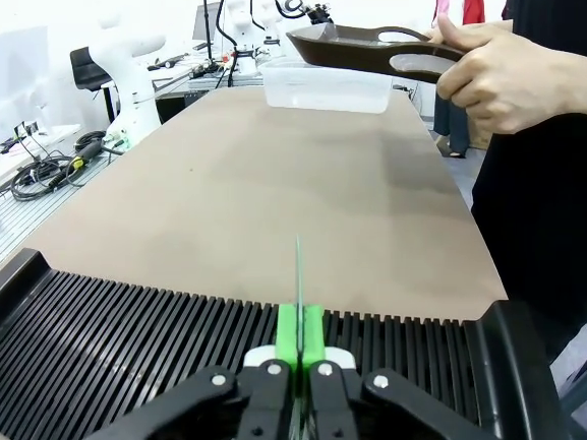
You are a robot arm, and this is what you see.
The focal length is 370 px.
- black slotted rack in frame: yes
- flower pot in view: no
